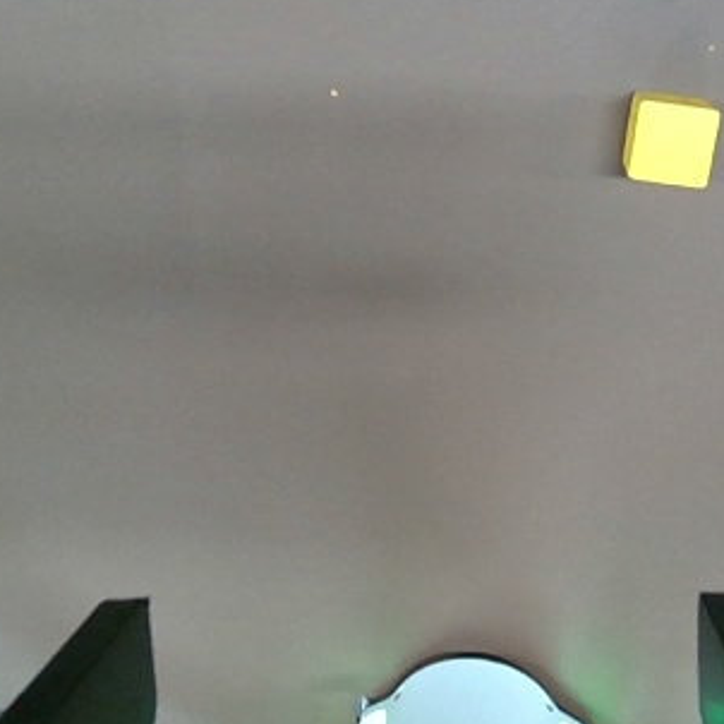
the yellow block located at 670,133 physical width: 52 millimeters.
